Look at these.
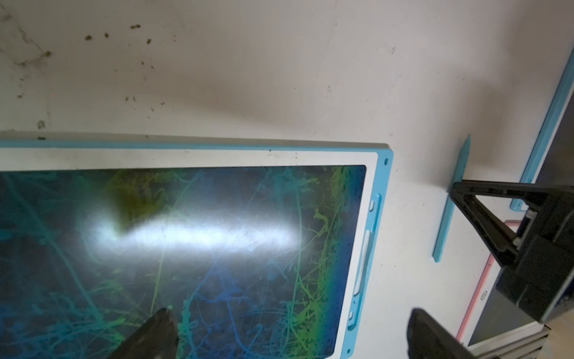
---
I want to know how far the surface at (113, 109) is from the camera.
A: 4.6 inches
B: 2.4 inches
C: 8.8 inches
A
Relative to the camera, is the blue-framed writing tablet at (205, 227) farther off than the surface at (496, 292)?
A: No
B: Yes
A
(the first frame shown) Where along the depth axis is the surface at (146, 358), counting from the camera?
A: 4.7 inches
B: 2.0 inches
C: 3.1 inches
C
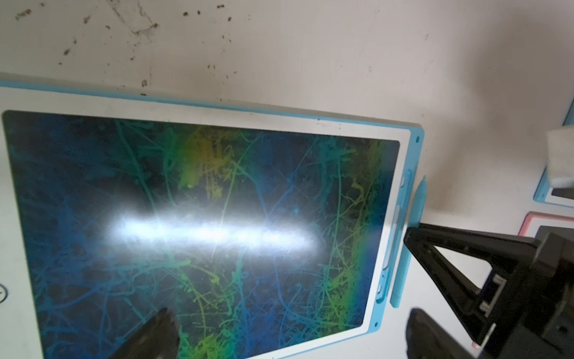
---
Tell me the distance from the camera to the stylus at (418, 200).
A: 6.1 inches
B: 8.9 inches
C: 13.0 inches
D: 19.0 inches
B
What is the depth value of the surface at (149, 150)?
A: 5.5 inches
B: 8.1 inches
A
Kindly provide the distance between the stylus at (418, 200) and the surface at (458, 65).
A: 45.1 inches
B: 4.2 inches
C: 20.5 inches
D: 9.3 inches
B
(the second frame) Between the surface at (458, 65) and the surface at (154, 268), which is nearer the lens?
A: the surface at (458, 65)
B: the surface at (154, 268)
B
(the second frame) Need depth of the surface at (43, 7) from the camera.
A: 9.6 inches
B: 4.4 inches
B
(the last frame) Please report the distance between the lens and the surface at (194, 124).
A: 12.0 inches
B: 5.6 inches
B
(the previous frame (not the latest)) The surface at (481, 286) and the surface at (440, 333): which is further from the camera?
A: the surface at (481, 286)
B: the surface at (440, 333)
A
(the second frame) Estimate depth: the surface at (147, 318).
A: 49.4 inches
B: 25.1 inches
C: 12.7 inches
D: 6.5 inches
D
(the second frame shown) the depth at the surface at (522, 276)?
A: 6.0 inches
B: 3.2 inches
A
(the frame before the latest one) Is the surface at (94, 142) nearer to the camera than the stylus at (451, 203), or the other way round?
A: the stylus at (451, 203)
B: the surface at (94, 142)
B
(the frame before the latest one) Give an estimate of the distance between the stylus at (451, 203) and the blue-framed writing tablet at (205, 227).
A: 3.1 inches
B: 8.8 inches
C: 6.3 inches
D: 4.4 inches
B
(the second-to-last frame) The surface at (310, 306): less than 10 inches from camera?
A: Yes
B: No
A
